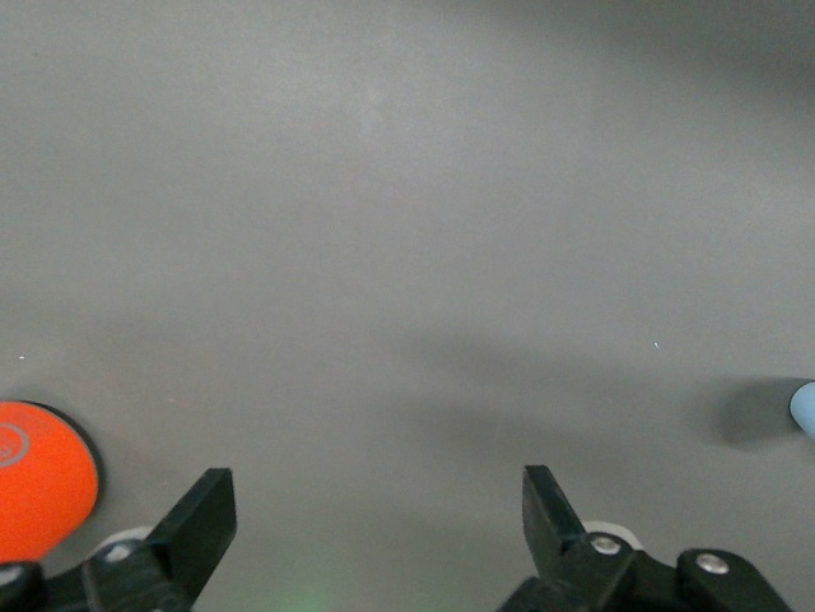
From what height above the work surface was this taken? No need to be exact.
52 centimeters.
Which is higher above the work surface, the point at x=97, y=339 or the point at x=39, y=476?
The point at x=39, y=476.
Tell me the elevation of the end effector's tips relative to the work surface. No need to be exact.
38 centimeters.
